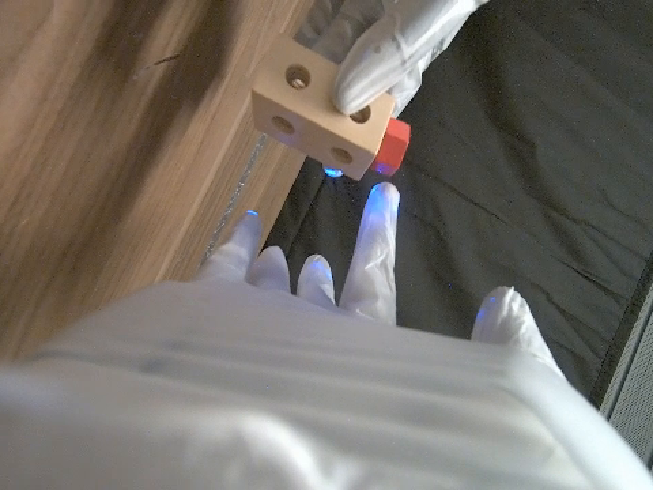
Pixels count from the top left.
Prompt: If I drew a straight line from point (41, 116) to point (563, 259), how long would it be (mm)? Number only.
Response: 838

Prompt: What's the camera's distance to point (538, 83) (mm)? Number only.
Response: 665

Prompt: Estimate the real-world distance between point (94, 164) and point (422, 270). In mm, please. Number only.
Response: 577

